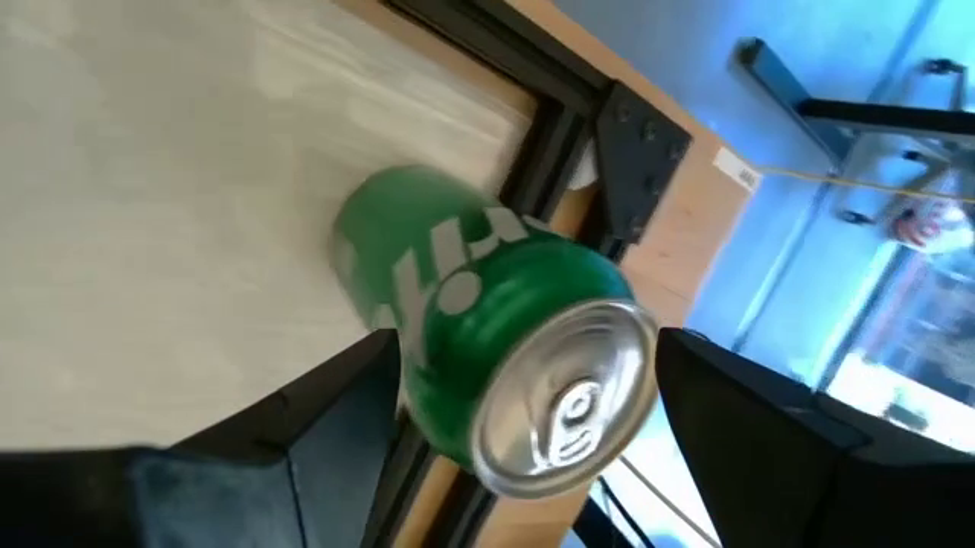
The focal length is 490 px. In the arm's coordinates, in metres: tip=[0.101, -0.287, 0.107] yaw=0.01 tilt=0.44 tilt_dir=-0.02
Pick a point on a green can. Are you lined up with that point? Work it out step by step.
Green can: pixel (488, 358)
Going straight down, the gripper lands at: (532, 354)
Error right in the image ~ -0.013 m
Error up in the image ~ 0.004 m
Image right, in the arm's axes = (cos(yaw), sin(yaw)) = (cos(0.01), sin(0.01)) = (1.000, 0.010)
Image up, in the arm's axes = (-sin(yaw), cos(yaw)) = (-0.010, 1.000)
Move = error right * image right + error up * image up = -0.013 * (1.000, 0.010) + 0.004 * (-0.010, 1.000) = (-0.013, 0.004) m
Goal = tip + move = (0.101, -0.287) + (-0.013, 0.004) = (0.088, -0.283) m
Distance to move = sqrt((-0.013)**2 + 0.004**2) = 0.014 m
Lined up (within 0.02 m)? 0.014 < 0.02, so yes
